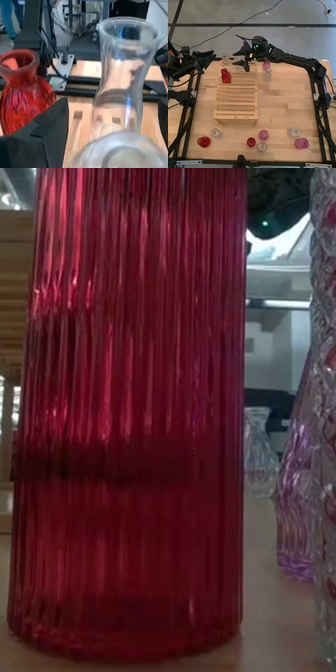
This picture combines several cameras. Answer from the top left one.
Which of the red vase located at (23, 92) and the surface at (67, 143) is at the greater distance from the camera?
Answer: surface at (67, 143)
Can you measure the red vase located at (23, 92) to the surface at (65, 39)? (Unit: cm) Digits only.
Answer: 211.5
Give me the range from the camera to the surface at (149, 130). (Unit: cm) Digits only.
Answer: 41.3
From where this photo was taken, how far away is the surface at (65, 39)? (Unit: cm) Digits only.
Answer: 218.8
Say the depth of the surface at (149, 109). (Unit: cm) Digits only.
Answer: 46.3
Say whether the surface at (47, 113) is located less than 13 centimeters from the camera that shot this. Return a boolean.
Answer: true
